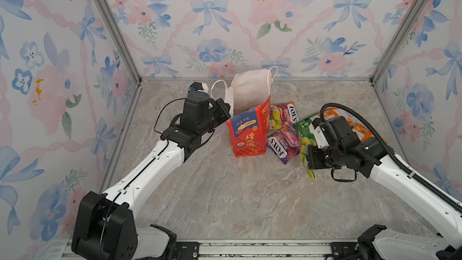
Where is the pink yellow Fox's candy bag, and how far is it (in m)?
(282, 115), 1.063 m
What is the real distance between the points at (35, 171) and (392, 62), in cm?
136.9
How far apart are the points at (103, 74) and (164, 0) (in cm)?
37.7
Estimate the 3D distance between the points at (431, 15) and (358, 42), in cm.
27.1
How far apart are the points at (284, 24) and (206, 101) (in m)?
0.599
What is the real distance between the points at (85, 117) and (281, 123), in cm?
74.9
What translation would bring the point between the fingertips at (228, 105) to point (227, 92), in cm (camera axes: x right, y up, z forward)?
-0.3, 4.4, 1.6
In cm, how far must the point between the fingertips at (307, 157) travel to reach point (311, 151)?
11.0
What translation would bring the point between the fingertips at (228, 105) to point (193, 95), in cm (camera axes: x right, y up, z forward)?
-7.9, 2.7, -18.9
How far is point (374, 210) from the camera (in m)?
0.846
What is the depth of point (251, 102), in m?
1.020
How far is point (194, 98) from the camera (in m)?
0.624
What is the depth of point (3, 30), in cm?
54.7
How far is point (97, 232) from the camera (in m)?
0.439
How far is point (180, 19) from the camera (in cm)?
102.7
